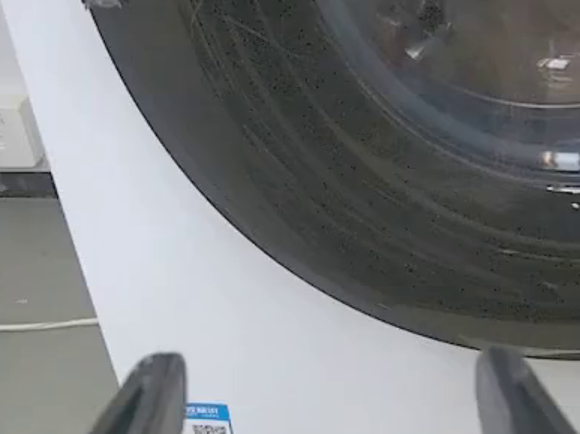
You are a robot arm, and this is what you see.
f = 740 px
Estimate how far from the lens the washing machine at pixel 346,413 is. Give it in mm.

527 millimetres.

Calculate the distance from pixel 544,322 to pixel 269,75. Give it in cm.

20.4 centimetres.

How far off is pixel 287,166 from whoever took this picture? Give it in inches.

15.5 inches.

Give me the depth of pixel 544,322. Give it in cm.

40.7 centimetres.

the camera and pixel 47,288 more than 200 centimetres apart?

Nope.

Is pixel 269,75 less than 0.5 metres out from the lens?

Yep.

